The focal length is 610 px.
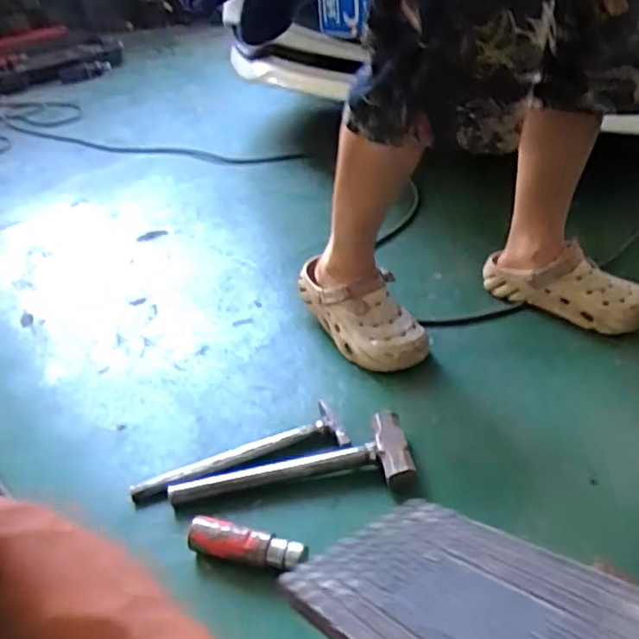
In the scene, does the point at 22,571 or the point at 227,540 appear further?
the point at 227,540

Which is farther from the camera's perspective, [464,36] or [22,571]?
[464,36]

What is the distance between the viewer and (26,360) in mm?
1165

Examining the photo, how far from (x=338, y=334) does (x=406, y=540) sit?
0.741 meters

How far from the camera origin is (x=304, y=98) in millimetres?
1990

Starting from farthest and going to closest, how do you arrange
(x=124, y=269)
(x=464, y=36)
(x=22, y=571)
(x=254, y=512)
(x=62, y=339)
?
(x=124, y=269), (x=62, y=339), (x=254, y=512), (x=464, y=36), (x=22, y=571)

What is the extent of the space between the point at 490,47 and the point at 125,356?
78.4 centimetres

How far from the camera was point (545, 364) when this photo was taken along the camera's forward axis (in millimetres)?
970

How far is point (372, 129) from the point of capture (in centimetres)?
80.8

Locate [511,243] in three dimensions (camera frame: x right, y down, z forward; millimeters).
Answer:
(339, -135, 1084)

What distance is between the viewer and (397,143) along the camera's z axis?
81.7 centimetres

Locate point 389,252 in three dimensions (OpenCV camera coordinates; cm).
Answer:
(14.7, -14.2, 129.9)

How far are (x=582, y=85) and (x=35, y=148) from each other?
2195mm

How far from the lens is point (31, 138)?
246.8cm

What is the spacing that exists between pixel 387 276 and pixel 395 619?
31.84 inches

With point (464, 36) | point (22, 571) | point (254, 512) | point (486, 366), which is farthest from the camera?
point (486, 366)

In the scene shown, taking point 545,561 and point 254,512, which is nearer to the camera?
point 545,561

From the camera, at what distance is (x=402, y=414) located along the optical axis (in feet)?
3.034

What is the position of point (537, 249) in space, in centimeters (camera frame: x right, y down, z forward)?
(37.6, -12.0, 105.9)

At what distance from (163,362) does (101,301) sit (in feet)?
0.948

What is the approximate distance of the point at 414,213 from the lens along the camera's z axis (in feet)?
4.592

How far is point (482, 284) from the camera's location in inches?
45.49

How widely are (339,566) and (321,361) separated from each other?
0.754 meters
